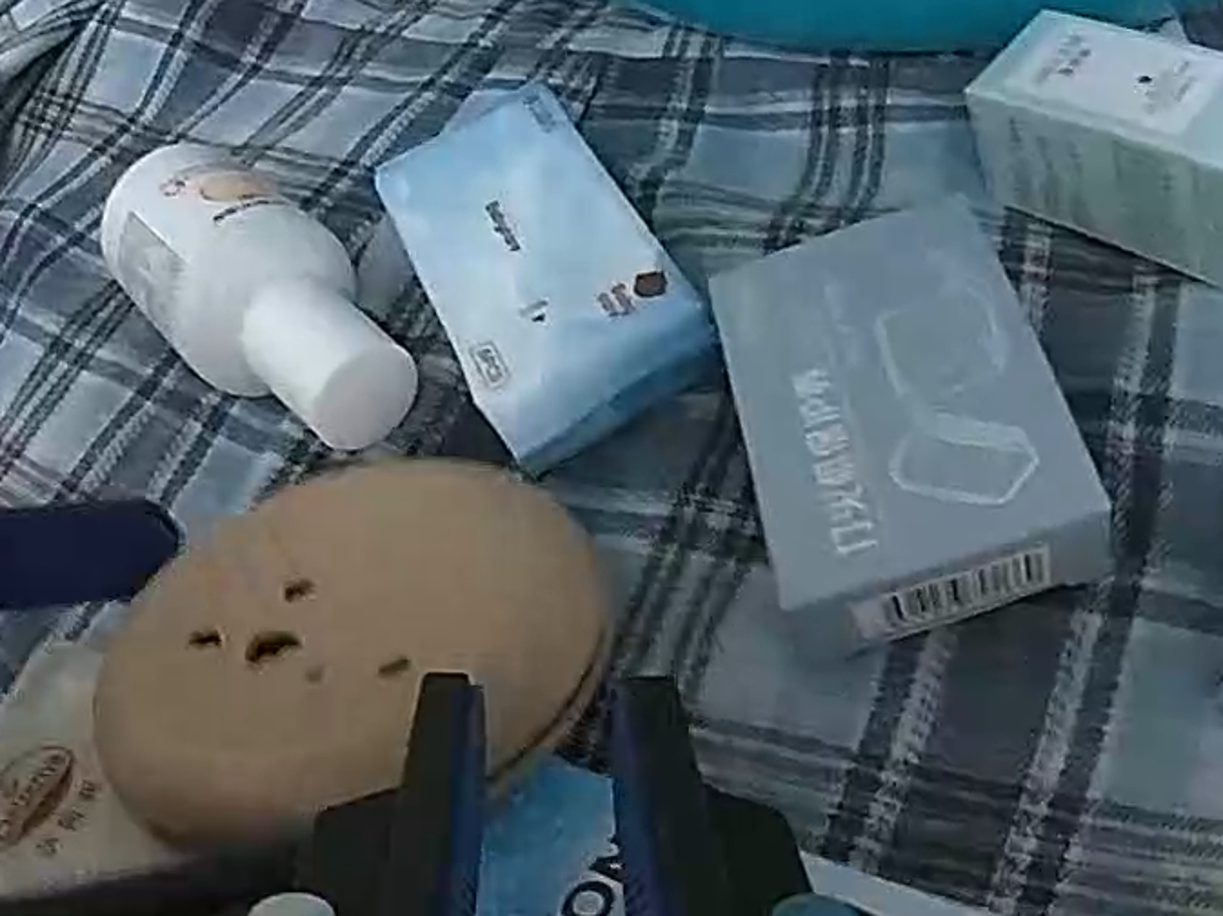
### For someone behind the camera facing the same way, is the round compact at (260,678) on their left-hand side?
yes

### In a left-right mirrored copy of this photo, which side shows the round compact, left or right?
right

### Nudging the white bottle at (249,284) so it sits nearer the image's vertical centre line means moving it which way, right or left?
right

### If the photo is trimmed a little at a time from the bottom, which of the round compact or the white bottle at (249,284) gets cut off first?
the round compact

